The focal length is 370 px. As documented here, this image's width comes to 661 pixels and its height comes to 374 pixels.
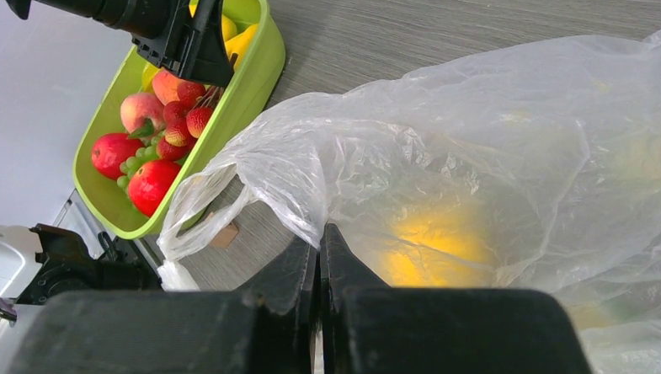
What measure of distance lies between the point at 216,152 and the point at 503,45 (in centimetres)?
33.1

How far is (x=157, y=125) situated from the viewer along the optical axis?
553mm

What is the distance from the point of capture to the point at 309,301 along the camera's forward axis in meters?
0.082

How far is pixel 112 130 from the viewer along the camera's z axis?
0.580m

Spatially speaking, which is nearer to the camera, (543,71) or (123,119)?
(543,71)

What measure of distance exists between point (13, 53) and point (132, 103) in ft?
0.651

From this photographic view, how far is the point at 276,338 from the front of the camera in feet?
0.157

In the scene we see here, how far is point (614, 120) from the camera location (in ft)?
0.844

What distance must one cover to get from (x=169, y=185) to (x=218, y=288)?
5.63 inches

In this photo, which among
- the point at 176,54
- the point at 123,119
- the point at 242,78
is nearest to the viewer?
the point at 176,54

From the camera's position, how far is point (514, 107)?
25.5cm

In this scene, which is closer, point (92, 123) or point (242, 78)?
point (242, 78)

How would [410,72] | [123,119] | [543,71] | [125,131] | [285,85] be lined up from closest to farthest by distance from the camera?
[543,71] → [410,72] → [285,85] → [123,119] → [125,131]

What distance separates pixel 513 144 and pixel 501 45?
0.157 meters

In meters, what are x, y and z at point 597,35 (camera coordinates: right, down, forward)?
(0.223, -0.126, 0.304)

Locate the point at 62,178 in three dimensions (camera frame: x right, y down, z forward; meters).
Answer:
(-0.503, -0.017, 0.671)

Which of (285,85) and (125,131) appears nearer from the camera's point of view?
(285,85)

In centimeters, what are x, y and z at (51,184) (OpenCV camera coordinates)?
(-51.9, -0.4, 66.4)

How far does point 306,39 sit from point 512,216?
360mm

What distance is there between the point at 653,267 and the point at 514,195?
0.344 feet

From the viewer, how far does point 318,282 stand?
9.9 cm

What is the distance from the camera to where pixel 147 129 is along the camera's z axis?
54.7 centimetres

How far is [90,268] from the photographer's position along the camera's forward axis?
0.423 m
